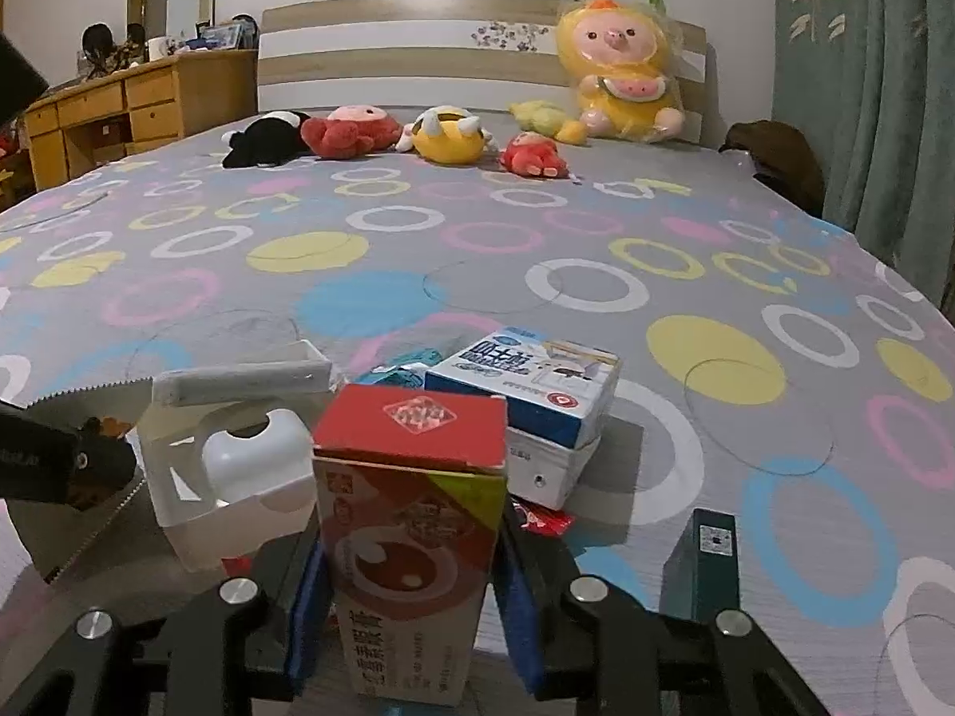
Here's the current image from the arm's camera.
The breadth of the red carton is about three centimetres.
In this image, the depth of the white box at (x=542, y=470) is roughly seventeen centimetres.
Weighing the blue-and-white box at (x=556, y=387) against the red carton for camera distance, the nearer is the red carton.
